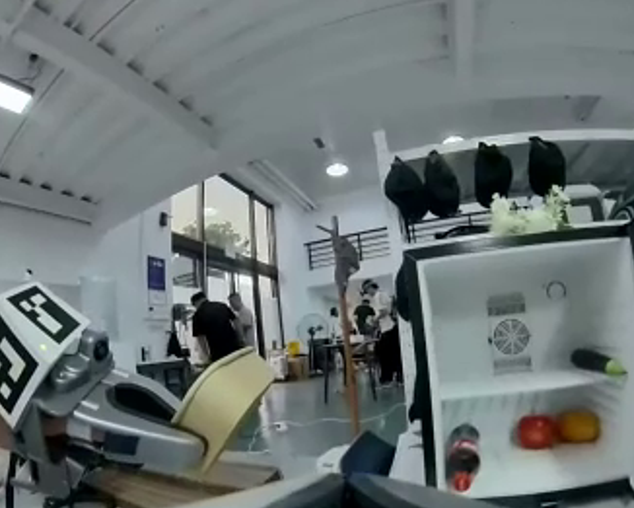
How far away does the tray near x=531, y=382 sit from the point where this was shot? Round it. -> Around 16 in.
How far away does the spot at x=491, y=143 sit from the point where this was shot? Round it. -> Around 44 in.
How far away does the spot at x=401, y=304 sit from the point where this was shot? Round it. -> Around 41 in.
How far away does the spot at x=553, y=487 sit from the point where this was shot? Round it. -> Around 11 in.
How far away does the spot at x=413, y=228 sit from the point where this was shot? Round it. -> Around 48 in.
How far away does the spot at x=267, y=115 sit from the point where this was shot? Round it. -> Around 94 in.
